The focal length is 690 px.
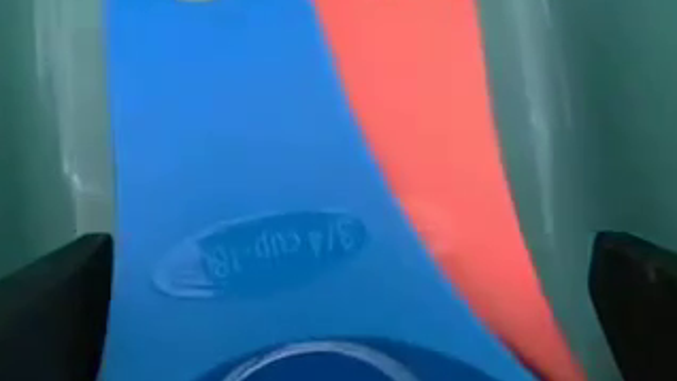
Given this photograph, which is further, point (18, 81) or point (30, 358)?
point (18, 81)

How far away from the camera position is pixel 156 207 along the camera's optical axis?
91 millimetres

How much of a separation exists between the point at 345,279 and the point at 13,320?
0.129 ft

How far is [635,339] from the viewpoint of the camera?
0.100 m

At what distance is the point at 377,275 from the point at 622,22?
0.234ft

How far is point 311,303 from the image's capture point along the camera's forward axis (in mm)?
86

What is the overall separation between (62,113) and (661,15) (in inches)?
4.24

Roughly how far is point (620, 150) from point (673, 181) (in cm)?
1.2

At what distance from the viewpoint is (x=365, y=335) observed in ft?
0.277

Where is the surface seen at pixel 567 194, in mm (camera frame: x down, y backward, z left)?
(1, -139, -44)

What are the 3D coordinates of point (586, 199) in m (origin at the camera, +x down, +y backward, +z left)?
(0.001, -0.137, -0.047)

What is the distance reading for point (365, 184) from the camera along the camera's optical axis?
0.305ft

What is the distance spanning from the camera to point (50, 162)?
12.5cm

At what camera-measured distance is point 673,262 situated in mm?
96

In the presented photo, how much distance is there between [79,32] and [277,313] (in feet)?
0.250

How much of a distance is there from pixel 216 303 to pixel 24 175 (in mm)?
55

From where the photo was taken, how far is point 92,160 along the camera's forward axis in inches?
5.02

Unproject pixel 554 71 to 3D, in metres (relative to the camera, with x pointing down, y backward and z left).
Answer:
(-0.024, -0.140, -0.043)

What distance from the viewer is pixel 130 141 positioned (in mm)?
93

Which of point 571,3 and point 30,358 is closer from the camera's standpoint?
point 30,358
